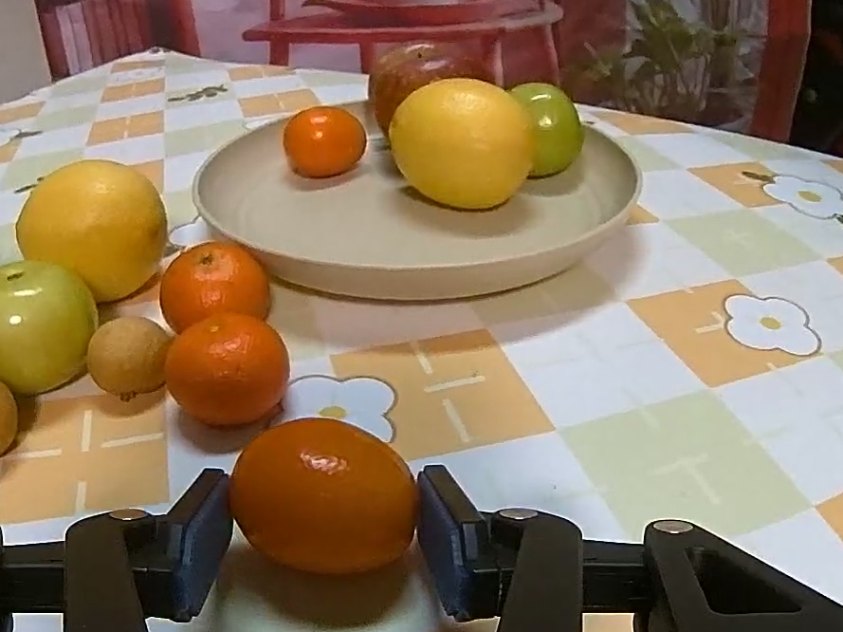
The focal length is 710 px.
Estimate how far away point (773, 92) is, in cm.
103.2
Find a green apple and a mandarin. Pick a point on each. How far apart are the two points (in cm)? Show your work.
Green apple: pixel (552, 128), depth ≈ 30.3 cm
Mandarin: pixel (324, 508), depth ≈ 12.7 cm
Offset in the image plane ≈ 15.9 cm
Depth offset = 30.3 - 12.7 = 17.6 cm
Total distance = sqrt(offset in the image plane^2 + depth offset^2) = sqrt(15.9^2 + 17.6^2) = 23.7 cm
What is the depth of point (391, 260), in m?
0.281
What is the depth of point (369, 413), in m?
0.213
